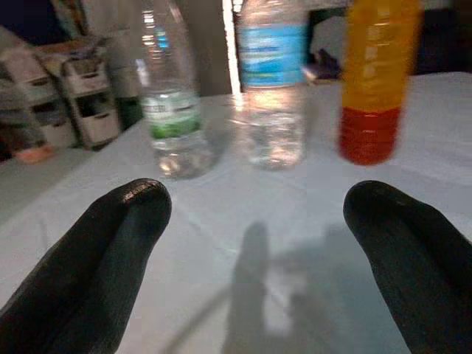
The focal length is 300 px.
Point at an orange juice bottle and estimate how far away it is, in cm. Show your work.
Location: (384, 26)
Opposite edges: (344, 79), (406, 83)
Apparent size = √((406 − 344)² + (83 − 79)²) = 62 px
True size ≈ 5.8 cm
Distance from the camera = focal length × true size ÷ apparent size = 300 × 5.8 ÷ 62 = 28.1 cm
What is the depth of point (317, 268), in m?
0.194
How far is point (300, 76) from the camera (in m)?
0.291
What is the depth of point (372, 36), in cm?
26.6
